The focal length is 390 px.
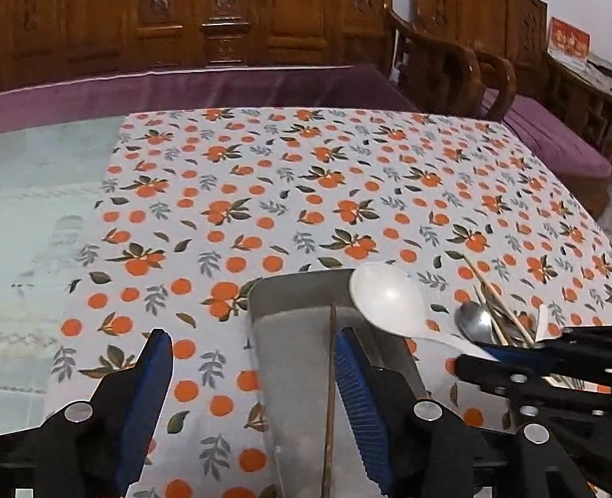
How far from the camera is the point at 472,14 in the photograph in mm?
1239

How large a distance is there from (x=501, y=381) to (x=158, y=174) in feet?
1.60

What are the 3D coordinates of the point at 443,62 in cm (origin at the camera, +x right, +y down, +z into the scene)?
(39.5, -50.2, 92.6)

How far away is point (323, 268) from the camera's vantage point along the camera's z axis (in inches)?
16.60

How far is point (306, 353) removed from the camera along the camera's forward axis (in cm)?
34.1

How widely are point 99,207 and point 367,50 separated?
1157 mm

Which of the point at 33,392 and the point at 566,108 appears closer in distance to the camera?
the point at 33,392

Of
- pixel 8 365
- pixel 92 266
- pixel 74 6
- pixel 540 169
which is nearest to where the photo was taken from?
pixel 8 365

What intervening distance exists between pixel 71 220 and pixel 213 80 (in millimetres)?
790

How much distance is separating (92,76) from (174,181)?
0.94 metres

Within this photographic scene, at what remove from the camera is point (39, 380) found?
278 mm

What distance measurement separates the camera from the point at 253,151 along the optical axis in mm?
578

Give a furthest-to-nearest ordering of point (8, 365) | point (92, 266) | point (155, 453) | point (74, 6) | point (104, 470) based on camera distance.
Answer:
point (74, 6)
point (92, 266)
point (8, 365)
point (155, 453)
point (104, 470)

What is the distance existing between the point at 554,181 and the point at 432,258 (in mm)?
443

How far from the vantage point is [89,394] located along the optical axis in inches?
10.93

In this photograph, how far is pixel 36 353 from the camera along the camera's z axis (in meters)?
0.30

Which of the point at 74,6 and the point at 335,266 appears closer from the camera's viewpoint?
the point at 335,266

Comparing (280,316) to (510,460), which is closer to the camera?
(510,460)

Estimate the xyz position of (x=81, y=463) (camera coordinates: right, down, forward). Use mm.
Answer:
(-45, 46, 61)

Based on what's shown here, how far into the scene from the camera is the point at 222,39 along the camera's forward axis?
3.725 ft

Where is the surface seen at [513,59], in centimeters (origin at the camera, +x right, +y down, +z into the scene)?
(93.1, -79.8, 135.3)

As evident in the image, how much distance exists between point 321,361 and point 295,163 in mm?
322

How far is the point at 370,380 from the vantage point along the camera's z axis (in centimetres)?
10.2
